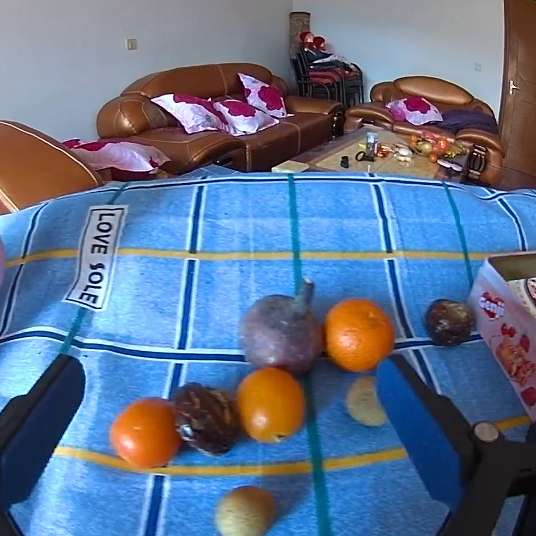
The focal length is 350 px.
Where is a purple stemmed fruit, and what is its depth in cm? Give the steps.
Pixel: (281, 333)
Edges: (239, 338), (320, 324)
Span in pixels = √((320 - 239)² + (338 - 324)²) = 82 px
Physical span ≈ 4.6 cm
Depth = focal length × physical span / span in pixels = 350 × 4.6 / 82 = 19.6 cm
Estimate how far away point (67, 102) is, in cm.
199.0
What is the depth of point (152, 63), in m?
2.41
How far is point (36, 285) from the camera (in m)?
0.26
